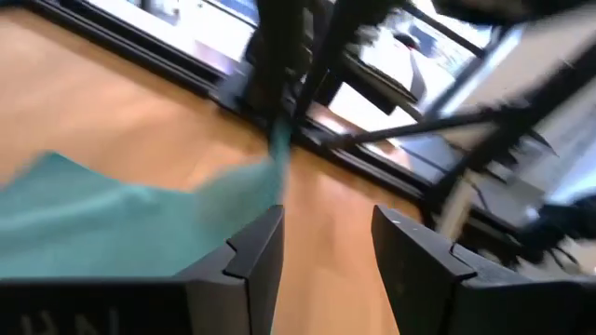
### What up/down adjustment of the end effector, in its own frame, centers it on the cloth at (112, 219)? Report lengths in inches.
Down: 3.5 inches.

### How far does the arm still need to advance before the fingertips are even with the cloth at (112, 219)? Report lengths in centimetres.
15.9 centimetres.

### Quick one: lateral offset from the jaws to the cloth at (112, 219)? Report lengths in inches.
Left: 7.6 inches.

